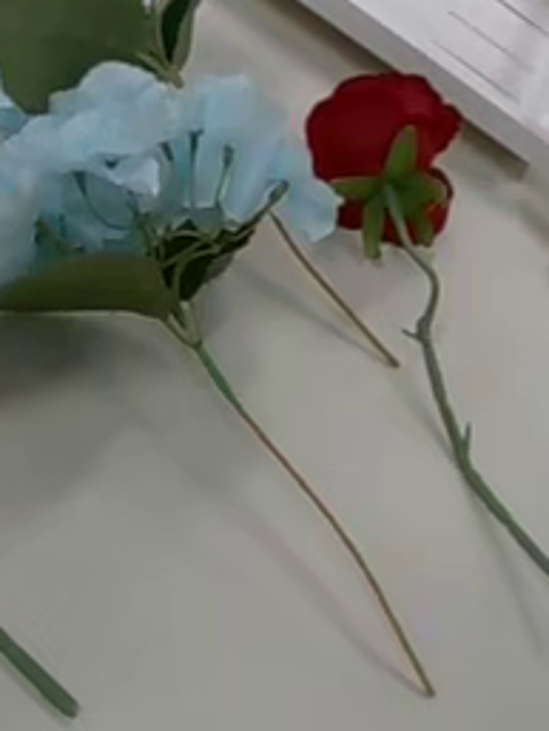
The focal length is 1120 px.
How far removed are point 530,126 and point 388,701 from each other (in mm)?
368

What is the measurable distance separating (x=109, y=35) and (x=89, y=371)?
0.506ft

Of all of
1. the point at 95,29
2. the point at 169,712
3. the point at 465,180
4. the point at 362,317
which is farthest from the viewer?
the point at 465,180

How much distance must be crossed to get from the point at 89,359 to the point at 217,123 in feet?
0.385

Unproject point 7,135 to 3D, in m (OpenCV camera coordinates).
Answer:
(-0.128, -0.111, 0.520)

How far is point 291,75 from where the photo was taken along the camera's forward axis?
0.669 m

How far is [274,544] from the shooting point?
1.589 feet

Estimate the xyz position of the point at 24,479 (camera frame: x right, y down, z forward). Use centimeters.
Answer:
(-9.9, 4.4, 44.4)

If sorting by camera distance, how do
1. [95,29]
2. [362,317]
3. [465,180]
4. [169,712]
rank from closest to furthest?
[169,712]
[95,29]
[362,317]
[465,180]

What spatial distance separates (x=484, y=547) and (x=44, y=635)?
22.0 cm

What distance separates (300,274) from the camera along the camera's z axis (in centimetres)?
57.9

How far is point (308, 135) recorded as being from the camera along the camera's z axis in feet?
2.002

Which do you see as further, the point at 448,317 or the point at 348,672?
the point at 448,317

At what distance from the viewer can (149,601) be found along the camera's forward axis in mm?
443

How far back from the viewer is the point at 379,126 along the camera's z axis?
58.1 cm

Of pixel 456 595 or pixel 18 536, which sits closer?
pixel 18 536

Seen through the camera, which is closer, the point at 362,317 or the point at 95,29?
the point at 95,29

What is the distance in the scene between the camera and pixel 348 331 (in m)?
0.574

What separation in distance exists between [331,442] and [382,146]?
6.32 inches

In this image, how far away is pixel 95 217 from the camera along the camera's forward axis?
44.9 cm

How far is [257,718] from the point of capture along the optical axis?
1.444 ft

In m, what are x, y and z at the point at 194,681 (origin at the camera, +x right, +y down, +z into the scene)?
(-0.031, 0.118, 0.435)

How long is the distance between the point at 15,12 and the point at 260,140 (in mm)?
116
